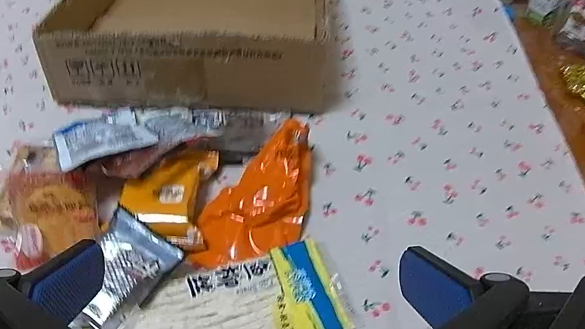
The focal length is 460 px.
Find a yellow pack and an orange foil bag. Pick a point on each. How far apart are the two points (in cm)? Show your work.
Yellow pack: at (165, 193), depth ≈ 30.4 cm
Orange foil bag: at (263, 199), depth ≈ 30.8 cm
Offset across the image ≈ 6.6 cm
Depth offset = 30.8 − 30.4 = 0.4 cm
Straight-line distance = √(offset across the image² + depth offset²) = √(6.6² + 0.4²) = 6.6 cm
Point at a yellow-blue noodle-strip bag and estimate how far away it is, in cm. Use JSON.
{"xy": [245, 304], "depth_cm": 26.3}
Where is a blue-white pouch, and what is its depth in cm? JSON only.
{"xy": [100, 137], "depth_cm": 33.0}
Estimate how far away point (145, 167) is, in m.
0.30
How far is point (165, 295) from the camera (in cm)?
26.8
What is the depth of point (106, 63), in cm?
37.0
